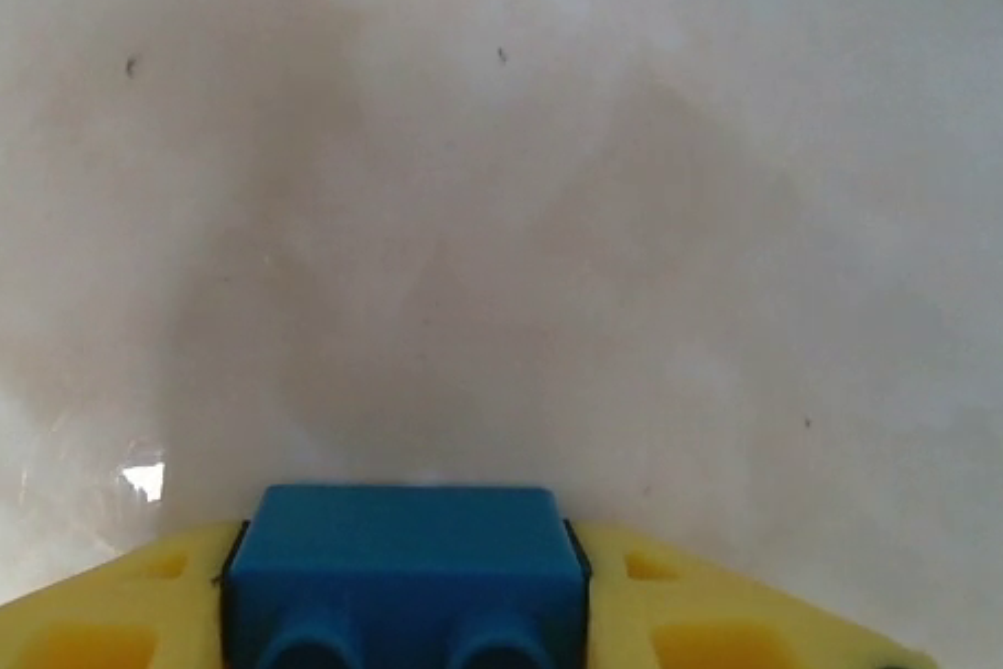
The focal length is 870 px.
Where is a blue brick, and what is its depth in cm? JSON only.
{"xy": [408, 621], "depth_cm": 7.6}
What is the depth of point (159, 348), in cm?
9.5
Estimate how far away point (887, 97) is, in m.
0.088
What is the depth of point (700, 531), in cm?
9.4
